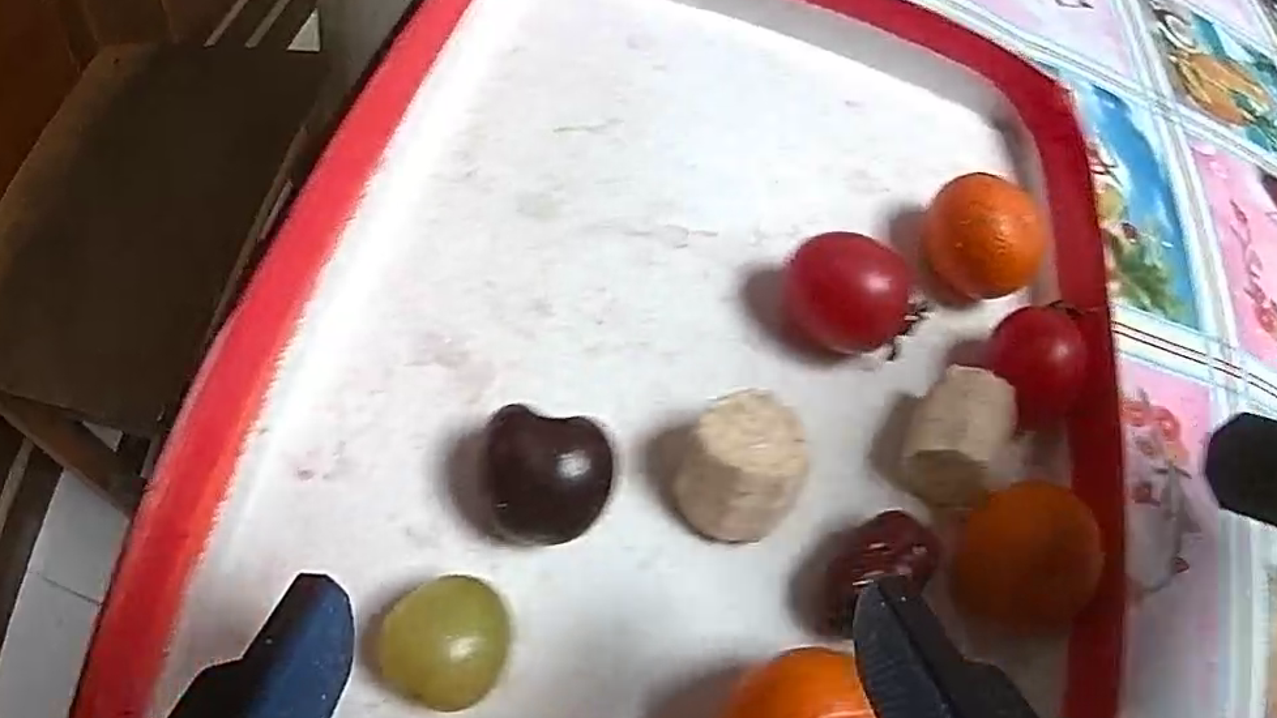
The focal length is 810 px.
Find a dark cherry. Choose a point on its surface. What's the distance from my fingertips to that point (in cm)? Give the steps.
Where the fingertips would meet: at (603, 580), depth ~ 13.1 cm
Dark cherry: at (549, 474), depth ~ 15.4 cm
Forward = object depth - fingertip depth = 15.4 - 13.1 = 2.3 cm
Right of the fingertips ~ -1.0 cm
Down from the fingertips ~ -1.5 cm
Distance = sqrt(forward**2 + right**2 + down**2) = sqrt(2.3**2 + (-1.0)**2 + (-1.5)**2) = 2.9 cm
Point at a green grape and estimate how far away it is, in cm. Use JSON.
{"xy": [447, 644], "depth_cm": 13.8}
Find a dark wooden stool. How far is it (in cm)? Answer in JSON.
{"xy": [118, 233], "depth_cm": 54.1}
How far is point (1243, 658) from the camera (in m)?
0.18
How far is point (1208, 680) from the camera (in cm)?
17.5
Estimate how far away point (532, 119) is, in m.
0.22
